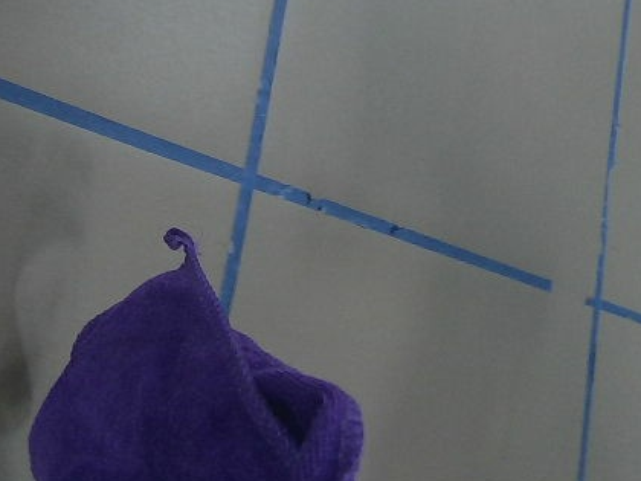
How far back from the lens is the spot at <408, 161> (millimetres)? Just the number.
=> 527
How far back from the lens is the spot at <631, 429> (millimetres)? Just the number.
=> 713
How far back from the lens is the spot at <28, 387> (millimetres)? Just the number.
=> 351
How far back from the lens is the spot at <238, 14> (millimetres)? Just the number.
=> 434
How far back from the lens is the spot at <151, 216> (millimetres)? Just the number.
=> 395
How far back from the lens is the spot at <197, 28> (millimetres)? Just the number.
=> 415
